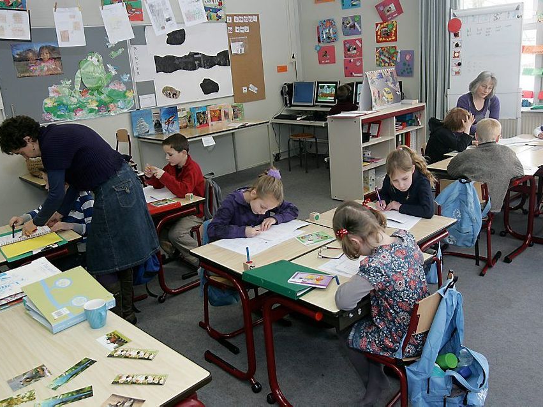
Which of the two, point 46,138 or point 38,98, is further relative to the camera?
point 38,98

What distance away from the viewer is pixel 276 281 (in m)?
2.01

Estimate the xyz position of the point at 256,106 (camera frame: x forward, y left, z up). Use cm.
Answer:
(717, 23, 142)

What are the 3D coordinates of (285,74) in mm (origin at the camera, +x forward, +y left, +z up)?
(7499, -215, 1987)

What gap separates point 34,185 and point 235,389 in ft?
11.5

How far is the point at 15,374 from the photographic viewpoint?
1.53 metres

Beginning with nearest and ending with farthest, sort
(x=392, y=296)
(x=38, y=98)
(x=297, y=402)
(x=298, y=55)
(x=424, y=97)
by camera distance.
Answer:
1. (x=392, y=296)
2. (x=297, y=402)
3. (x=38, y=98)
4. (x=424, y=97)
5. (x=298, y=55)

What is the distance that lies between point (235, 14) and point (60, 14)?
2.42m

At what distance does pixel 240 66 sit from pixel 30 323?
5548 millimetres

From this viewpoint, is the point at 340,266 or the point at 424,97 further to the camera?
the point at 424,97

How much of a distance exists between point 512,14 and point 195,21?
364 cm

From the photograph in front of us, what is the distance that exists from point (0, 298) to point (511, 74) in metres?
5.38

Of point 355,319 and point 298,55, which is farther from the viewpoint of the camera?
point 298,55

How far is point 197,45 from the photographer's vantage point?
6294mm

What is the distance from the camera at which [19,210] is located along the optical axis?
16.9 ft

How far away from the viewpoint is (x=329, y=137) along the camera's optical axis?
17.8ft

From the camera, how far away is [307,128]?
7597 millimetres

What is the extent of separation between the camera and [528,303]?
309 centimetres

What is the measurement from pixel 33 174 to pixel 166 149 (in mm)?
2167

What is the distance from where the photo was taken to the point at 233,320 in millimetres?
3142

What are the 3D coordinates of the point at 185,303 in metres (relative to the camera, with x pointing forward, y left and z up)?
(3.46, 0.61, -0.71)

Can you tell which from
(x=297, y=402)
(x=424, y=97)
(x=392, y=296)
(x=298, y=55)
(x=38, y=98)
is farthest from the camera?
(x=298, y=55)

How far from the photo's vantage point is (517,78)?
5.37 meters
